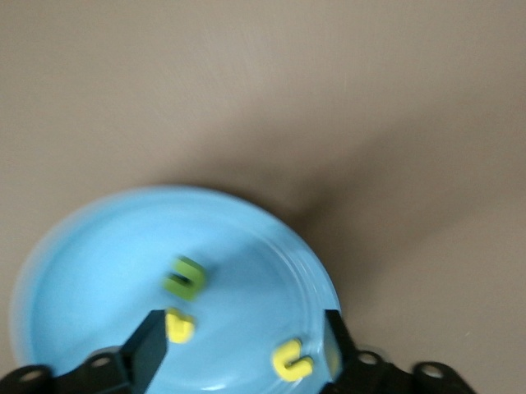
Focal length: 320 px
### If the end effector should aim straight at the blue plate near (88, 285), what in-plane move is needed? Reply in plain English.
It needs 0.101m to the left and 0.006m up.

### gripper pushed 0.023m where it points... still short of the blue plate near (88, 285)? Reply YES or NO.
YES

